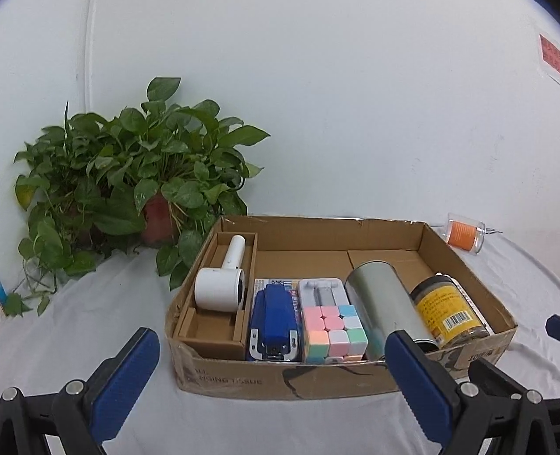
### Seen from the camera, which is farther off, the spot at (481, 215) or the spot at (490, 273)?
The spot at (481, 215).

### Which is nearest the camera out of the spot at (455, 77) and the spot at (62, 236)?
The spot at (62, 236).

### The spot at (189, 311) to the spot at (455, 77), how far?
81.5 centimetres.

